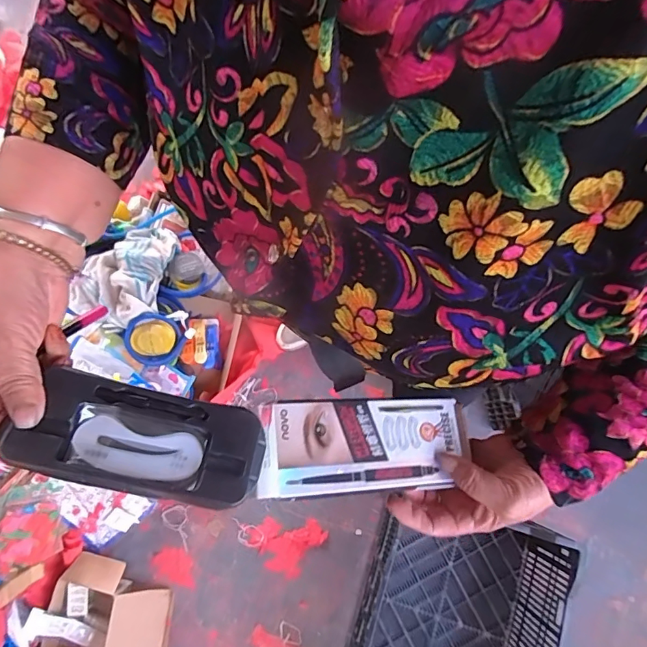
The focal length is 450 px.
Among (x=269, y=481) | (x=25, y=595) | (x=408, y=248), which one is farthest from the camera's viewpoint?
(x=25, y=595)

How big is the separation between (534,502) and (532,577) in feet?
3.248

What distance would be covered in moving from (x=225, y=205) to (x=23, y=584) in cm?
121.5

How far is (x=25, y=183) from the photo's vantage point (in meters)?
0.303

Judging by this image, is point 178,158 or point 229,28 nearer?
point 229,28

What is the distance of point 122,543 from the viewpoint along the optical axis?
46.92 inches

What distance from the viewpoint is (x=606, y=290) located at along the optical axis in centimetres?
19.8

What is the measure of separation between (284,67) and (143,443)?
0.246 m

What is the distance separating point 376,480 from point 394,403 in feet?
0.214

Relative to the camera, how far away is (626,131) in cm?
14.8

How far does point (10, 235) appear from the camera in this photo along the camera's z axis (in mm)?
288

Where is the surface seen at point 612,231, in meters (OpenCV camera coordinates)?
(0.111, -0.035, 0.176)

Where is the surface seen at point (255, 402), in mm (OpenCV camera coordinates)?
(-188, 221, 1255)

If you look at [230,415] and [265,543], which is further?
[265,543]

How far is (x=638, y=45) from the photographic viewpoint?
0.125 metres

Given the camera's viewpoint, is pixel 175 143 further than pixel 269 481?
No

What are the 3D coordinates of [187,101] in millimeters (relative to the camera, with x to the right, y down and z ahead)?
(-69, -112, 234)

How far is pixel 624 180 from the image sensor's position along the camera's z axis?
0.160 m

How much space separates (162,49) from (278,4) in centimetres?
9.8

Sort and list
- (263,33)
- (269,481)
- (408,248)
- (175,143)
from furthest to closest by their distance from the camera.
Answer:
1. (269,481)
2. (175,143)
3. (408,248)
4. (263,33)

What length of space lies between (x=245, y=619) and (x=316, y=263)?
123.8 centimetres

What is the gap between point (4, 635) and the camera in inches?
40.10

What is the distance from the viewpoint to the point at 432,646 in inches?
44.14
